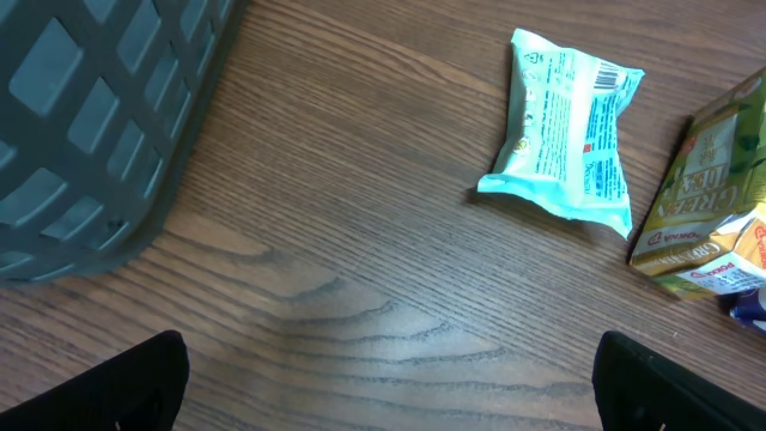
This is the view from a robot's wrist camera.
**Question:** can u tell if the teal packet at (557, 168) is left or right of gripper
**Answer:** Right.

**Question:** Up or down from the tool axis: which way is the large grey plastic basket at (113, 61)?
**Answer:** Up.

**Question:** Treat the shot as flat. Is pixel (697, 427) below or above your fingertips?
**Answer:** Below.

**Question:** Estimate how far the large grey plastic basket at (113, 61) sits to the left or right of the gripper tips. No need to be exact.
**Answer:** Left 0.09 meters.

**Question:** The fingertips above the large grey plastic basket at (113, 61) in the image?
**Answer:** Nope.

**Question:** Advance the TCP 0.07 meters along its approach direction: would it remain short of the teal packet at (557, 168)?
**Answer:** Yep.

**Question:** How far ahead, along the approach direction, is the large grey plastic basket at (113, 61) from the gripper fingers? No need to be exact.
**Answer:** ~0.06 meters.

